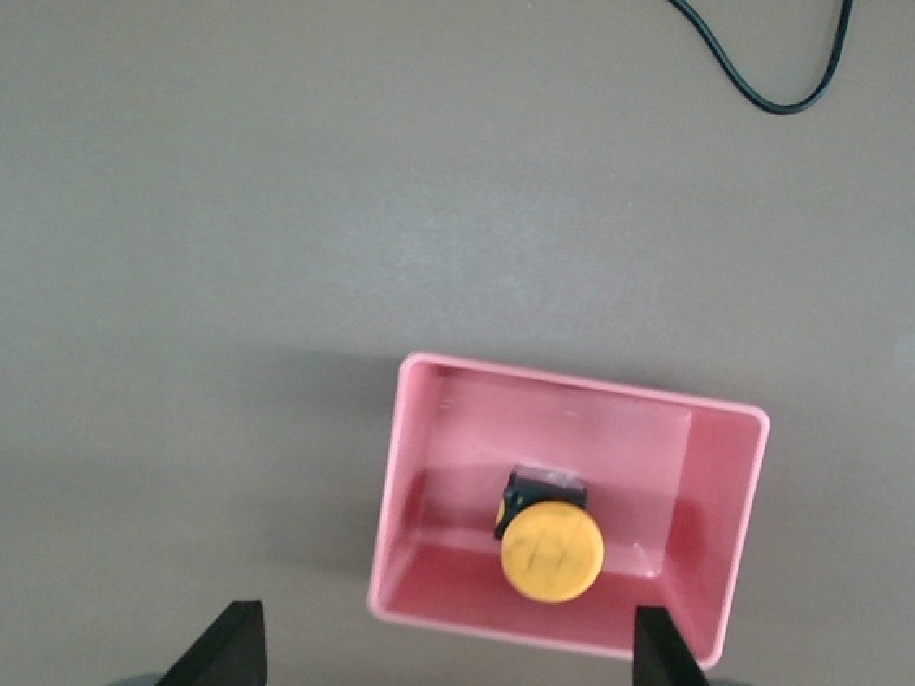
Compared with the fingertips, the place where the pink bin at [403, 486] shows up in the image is higher.
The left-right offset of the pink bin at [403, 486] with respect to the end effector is 3 cm to the left.
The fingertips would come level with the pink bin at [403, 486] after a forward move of 10 cm.
